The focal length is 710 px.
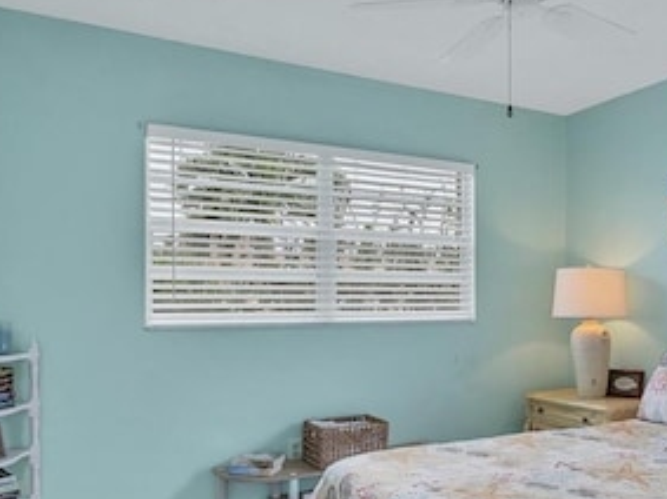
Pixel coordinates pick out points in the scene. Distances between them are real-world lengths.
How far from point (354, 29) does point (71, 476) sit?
2.51 metres

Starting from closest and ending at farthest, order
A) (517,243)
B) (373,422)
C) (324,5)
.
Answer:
1. (324,5)
2. (373,422)
3. (517,243)

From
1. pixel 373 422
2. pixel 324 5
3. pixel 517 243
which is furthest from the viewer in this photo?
pixel 517 243

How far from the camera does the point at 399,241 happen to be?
4325 millimetres

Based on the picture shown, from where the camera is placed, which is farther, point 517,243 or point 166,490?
point 517,243

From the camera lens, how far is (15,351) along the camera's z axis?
3.40 meters

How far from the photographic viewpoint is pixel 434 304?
4.43m

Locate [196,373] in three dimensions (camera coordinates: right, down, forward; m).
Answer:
(-0.68, 0.65, 3.74)

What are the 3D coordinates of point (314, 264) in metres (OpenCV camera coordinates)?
(-0.09, 0.10, 4.09)

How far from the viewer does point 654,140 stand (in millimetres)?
4155

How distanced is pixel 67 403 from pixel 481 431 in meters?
2.44

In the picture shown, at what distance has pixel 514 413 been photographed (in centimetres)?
458

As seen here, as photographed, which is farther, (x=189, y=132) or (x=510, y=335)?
(x=510, y=335)

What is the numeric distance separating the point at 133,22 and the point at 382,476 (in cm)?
244

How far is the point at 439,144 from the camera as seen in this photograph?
4470 millimetres

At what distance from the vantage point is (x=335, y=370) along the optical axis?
160 inches

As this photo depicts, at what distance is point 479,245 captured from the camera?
4.55m

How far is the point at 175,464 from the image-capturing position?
12.0ft

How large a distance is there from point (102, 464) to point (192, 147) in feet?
5.35

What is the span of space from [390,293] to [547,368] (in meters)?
1.34

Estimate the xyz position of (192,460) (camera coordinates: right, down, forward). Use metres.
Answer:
(-0.70, 1.09, 3.68)

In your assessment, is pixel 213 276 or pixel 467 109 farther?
pixel 467 109

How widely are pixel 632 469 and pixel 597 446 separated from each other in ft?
1.31
